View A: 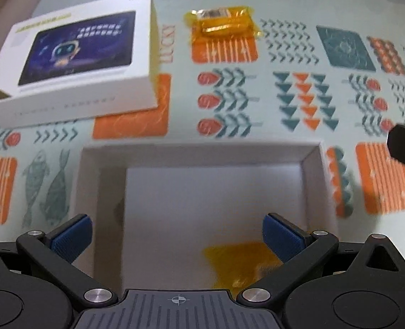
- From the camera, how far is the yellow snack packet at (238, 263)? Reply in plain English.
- Looks like 10.6 inches.
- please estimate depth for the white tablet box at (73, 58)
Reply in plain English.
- About 11.4 inches.
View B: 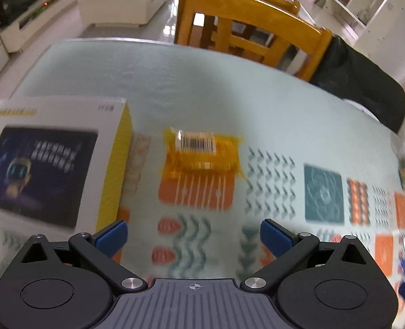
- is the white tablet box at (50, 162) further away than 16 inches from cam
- No.
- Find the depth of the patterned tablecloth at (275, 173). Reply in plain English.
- Estimated at 12.3 inches.
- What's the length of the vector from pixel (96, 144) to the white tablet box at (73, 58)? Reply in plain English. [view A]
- 5.2 inches or so.
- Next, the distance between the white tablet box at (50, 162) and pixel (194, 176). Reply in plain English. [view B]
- It comes to 7.4 inches.
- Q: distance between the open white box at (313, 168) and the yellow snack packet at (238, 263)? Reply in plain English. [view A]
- Estimated: 5.1 inches.
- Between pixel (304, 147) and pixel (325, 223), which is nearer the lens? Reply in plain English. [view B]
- Pixel (325, 223), by the look of it.
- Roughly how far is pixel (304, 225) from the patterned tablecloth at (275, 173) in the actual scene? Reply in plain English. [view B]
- I'd say 3.8 inches.
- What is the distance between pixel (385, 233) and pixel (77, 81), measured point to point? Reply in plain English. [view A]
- I get 17.1 inches.
